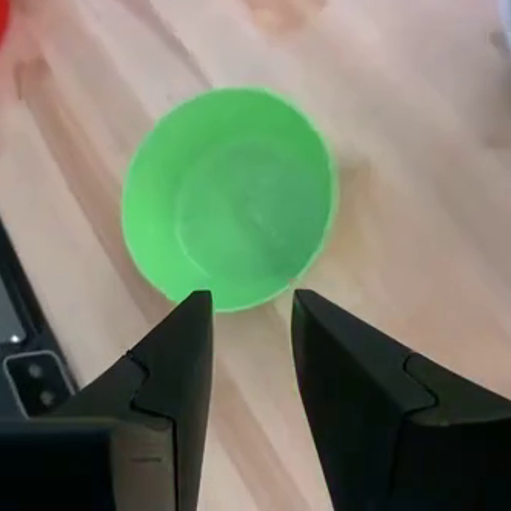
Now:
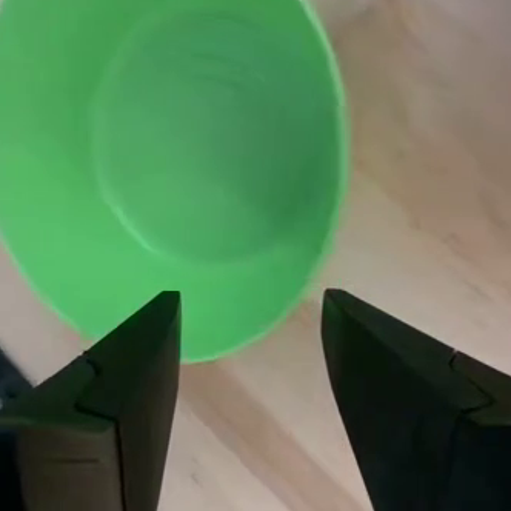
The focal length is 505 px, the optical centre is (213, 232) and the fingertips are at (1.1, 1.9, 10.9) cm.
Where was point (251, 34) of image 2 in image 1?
[288, 168]
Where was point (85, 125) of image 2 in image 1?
[179, 186]
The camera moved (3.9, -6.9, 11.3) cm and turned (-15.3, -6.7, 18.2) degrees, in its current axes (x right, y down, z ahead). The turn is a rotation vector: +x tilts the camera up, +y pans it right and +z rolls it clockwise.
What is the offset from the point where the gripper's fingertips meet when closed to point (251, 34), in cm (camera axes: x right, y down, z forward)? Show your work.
Match in image 1: (288, 168)
Lens distortion: small
With the camera's turn undone = (288, 168) rotated by (15.3, 6.7, -18.2) degrees = (308, -12)
Shift in x = 308 - 251 = 57 px
Pixels from centre = 308 - 213 = 95 px
Depth = (focal length * move right - pixels from centre * move ahead) / shift = (505 * 3.9 - 95 * 11.3) / 57 = (1969.5 - 1073.5) / 57 = 896 / 57 = 15.7 cm
Right of the camera = (x - centre x) * depth / focal length = (251 - 213) * 15.7 / 505 = 1.2 cm
Down from the camera = (y - centre y) * depth / focal length = (34 - 232) * 15.7 / 505 = -6.2 cm
From the fingertips = (right, down, depth) - fingertips = (1.2, -6.2, 15.7) - (1.1, 1.9, 10.9) = (0.1, -8.1, 4.8) cm
Between the fingers? no
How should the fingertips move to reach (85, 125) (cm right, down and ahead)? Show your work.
Match in image 1: (179, 186)
Lens distortion: small
With the camera's turn undone = (179, 186) rotated by (15.3, 6.7, -18.2) degrees = (202, 50)
Shift in x = 202 - 85 = 117 px
Pixels from centre = 202 - 213 = -11 px
Depth = (focal length * move right - pixels from centre * move ahead) / shift = (505 * 3.9 - (-11) * 11.3) / 117 = (1969.5 - (-124.3)) / 117 = 2093.8 / 117 = 17.9 cm
Right of the camera = (x - centre x) * depth / focal length = (85 - 213) * 17.9 / 505 = -4.5 cm
Down from the camera = (y - centre y) * depth / focal length = (125 - 232) * 17.9 / 505 = -3.8 cm
From the fingertips = (right, down, depth) - fingertips = (-4.5, -3.8, 17.9) - (1.1, 1.9, 10.9) = (-5.6, -5.7, 7.0) cm
Between the fingers? no
